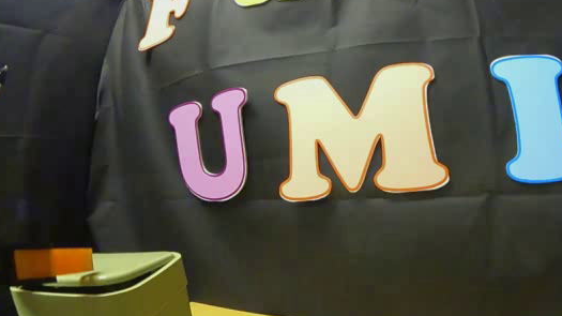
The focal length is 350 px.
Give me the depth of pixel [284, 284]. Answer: The depth is 75.8 cm.
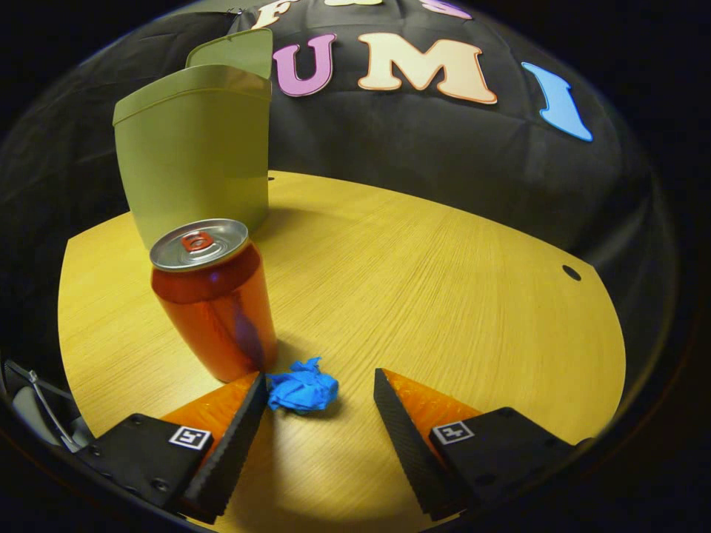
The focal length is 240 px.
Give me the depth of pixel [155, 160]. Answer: The depth is 17.5 cm.
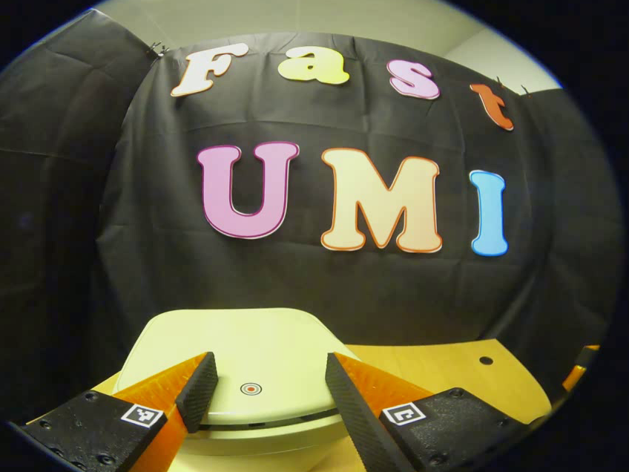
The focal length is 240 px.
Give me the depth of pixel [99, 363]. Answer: The depth is 43.7 cm.
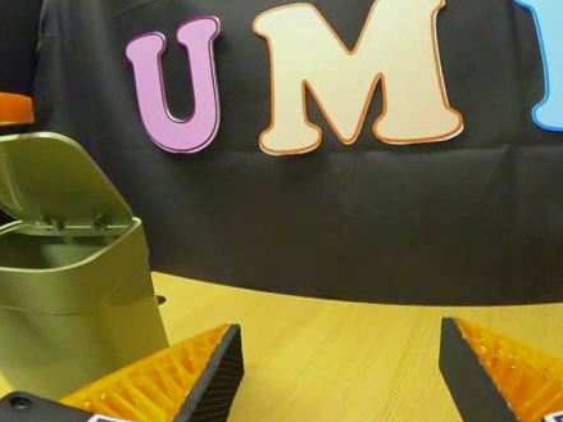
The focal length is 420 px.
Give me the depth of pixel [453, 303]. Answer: The depth is 67.6 cm.
